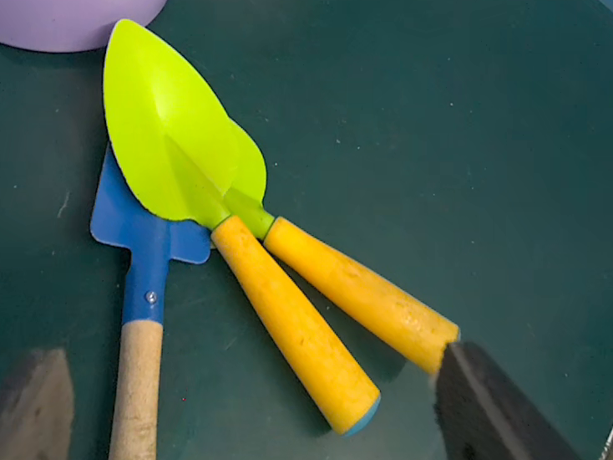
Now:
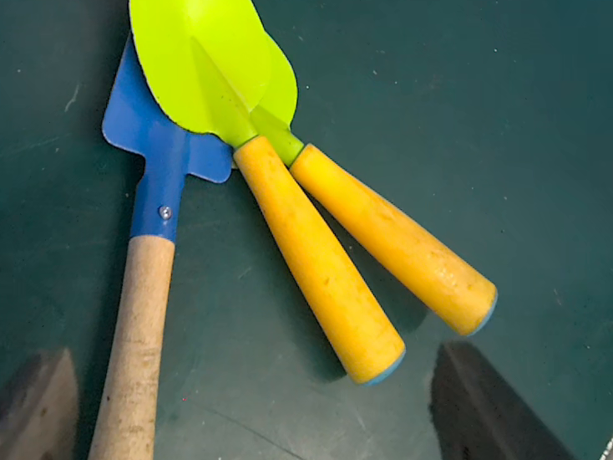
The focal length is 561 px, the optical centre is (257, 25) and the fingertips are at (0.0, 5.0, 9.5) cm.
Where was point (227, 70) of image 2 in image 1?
[199, 160]
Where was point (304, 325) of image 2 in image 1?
[289, 386]
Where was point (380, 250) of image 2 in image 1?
[351, 306]
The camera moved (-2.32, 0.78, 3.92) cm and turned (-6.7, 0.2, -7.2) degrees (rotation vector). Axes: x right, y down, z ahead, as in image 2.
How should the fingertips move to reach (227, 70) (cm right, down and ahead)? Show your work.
Same point in image 1: (199, 160)
Lens distortion: small
Corrected for the turn = (199, 160) rotated by (6.7, -0.2, 7.2) degrees = (186, 84)
Parallax in x = 186 - 227 = -41 px
Pixels from centre = 186 - 257 = -71 px
Depth = (focal length · move right - pixels from centre · move ahead) / parallax = (561 · (-2.32) - (-71) · 3.92) / (-41) = (-1301.52 - (-278.32)) / (-41) = -1023.2 / (-41) = 25.0 cm
Right of the camera = (x - centre x) · depth / focal length = (227 - 257) · 25.0 / 561 = -1.3 cm
Down from the camera = (y - centre y) · depth / focal length = (70 - 25) · 25.0 / 561 = 2.0 cm
Offset = (right, down, depth) - fingertips = (-1.3, 2.0, 25.0) - (0.0, 5.0, 9.5) = (-1.3, -3.0, 15.5) cm
Between the fingers? no
